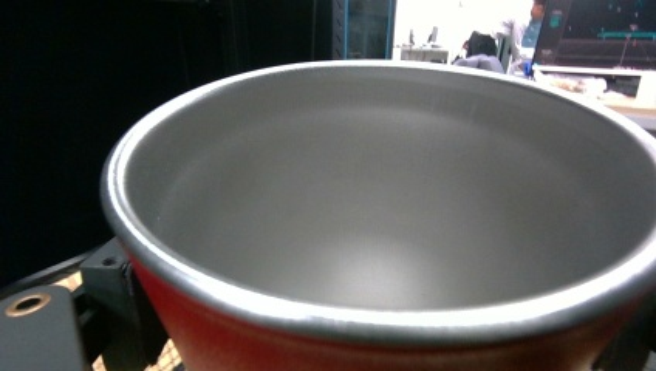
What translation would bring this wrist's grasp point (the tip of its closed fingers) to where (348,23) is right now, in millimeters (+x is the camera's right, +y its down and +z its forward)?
(81, -678, 1281)

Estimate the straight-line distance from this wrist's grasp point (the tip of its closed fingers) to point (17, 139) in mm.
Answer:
1143

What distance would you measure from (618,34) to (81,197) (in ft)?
6.674

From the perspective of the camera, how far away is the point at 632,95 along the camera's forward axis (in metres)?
1.232

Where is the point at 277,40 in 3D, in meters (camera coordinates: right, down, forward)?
(-0.185, -0.538, 1.249)

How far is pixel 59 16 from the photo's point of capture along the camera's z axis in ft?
2.966

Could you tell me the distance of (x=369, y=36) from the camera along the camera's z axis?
1579mm

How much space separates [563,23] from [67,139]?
1.884 m

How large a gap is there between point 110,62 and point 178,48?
24.4 centimetres

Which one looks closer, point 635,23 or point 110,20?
point 110,20

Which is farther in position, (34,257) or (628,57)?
(628,57)

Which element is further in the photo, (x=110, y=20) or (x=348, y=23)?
(x=348, y=23)

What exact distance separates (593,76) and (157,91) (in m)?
1.662

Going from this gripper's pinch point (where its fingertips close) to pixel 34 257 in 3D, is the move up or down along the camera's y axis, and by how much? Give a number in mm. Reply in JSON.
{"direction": "down", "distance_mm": 206}

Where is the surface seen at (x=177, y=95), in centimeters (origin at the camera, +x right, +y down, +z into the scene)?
(-55.0, -33.1, 122.8)

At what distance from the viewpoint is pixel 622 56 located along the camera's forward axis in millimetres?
1327

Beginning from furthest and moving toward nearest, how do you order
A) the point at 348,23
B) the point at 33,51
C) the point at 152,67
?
the point at 348,23 → the point at 152,67 → the point at 33,51

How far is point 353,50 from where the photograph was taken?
1488mm

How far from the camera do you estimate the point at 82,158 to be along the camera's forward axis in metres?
1.024

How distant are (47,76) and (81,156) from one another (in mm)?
238

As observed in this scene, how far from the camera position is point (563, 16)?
1.391 m

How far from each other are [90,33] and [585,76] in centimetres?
175.8

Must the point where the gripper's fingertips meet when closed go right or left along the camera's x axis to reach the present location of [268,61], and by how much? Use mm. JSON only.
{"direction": "left", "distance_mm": 236}

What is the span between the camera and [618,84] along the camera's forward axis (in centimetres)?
127.5

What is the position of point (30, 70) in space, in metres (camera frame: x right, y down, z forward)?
(-0.779, -0.301, 0.876)

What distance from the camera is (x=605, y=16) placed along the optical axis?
1321mm

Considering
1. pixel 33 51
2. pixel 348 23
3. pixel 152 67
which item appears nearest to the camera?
pixel 33 51
